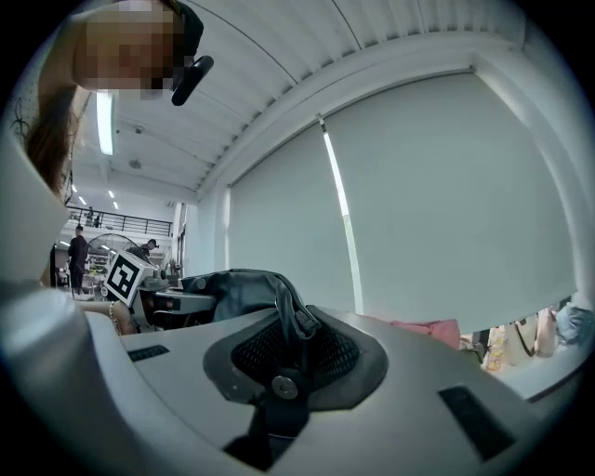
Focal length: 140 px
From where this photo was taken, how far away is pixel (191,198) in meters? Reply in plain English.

Depth: 2.6m.

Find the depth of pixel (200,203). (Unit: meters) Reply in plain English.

It's about 2.7m away.

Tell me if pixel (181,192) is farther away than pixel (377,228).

yes

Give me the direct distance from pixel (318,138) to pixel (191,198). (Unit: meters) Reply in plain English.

roughly 2.9m

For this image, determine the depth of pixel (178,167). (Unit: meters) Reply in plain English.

Close to 1.9m.

